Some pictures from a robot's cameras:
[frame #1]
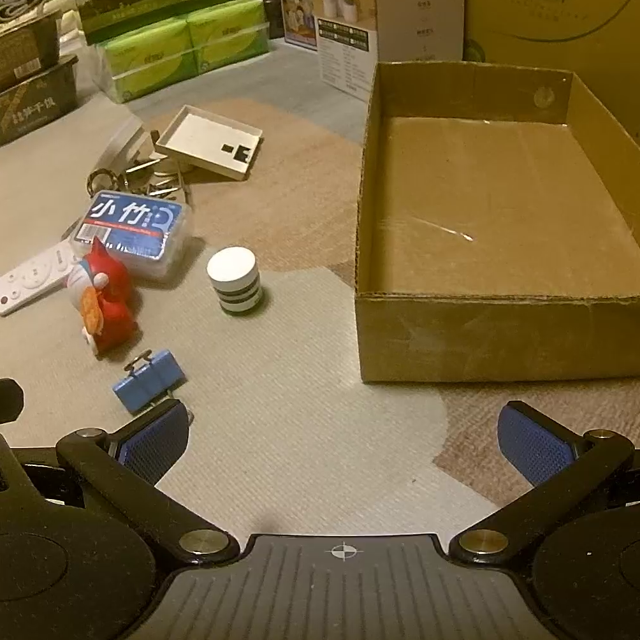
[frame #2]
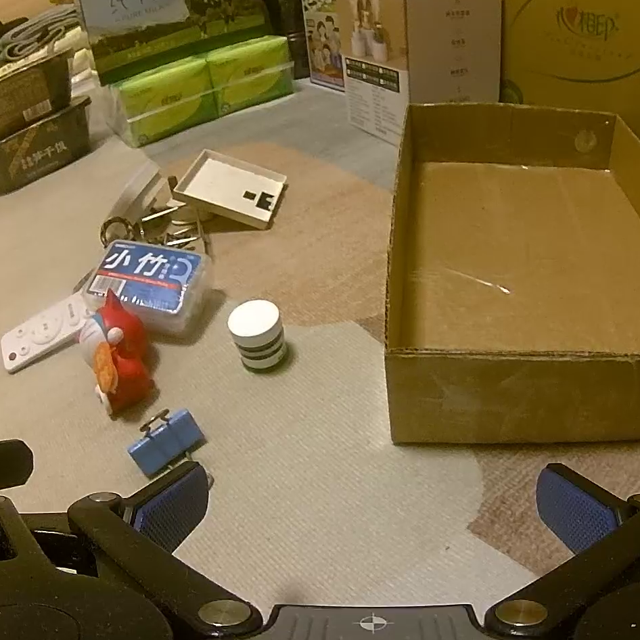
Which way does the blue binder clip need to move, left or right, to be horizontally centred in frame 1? right
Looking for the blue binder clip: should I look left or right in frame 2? left
